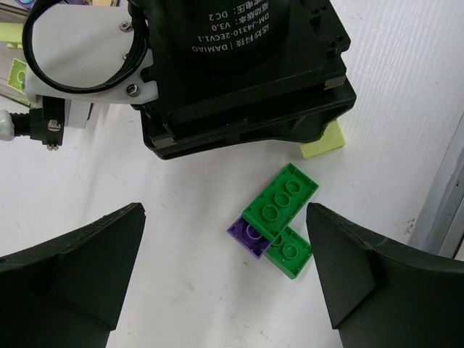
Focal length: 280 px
Q1. Is the tool center point of the end effector to the right of the purple brick at pixel (242, 231)?
[a] No [b] Yes
A1. [a]

Q2. the move from the long green brick at pixel (274, 208) to the purple brick at pixel (242, 231) in camera left/right, up/down, forward/back?
[a] 0.025 meters to the right, then 0.018 meters down, then 0.001 meters back [b] 0.025 meters to the left, then 0.018 meters down, then 0.001 meters back
A2. [b]

